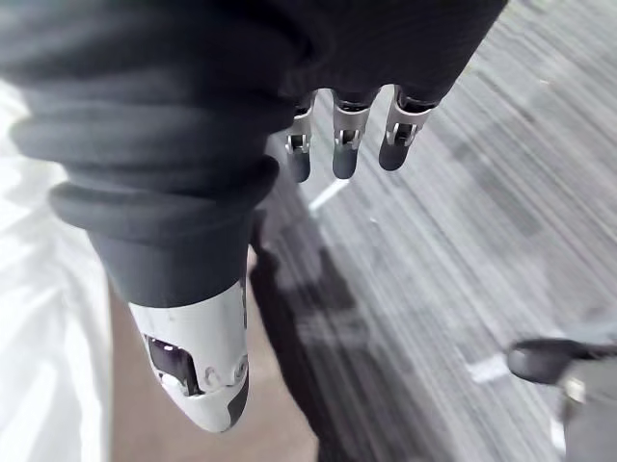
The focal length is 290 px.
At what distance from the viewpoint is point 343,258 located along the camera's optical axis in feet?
2.31

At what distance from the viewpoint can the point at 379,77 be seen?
0.257ft

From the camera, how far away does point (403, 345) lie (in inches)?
23.31

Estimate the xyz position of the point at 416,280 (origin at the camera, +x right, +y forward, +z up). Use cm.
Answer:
(24.2, 60.4, -8.0)

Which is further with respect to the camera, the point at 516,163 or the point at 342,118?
the point at 516,163

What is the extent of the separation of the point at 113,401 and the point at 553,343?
60.5cm

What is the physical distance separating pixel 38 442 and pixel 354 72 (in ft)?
1.33

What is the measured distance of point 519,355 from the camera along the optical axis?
457mm

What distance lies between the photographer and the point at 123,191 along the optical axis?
54 mm

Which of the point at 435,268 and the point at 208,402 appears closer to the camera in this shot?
the point at 208,402

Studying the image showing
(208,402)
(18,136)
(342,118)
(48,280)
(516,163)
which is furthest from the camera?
(516,163)

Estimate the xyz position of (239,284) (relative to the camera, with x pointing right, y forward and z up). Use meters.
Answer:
(-0.017, 0.080, -0.012)

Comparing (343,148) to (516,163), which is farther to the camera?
(516,163)

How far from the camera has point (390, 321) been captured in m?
0.61

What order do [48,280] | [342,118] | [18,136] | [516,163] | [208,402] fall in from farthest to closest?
1. [516,163]
2. [48,280]
3. [342,118]
4. [208,402]
5. [18,136]

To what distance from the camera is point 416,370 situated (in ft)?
1.87

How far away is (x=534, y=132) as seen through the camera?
1.769 ft

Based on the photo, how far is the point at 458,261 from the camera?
1.876ft

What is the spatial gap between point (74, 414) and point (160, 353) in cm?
33.1

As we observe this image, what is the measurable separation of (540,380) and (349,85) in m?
0.55

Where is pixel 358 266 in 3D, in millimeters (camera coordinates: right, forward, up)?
(134, 678, -56)

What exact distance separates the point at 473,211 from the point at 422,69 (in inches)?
22.79

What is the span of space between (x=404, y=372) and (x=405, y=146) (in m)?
0.55
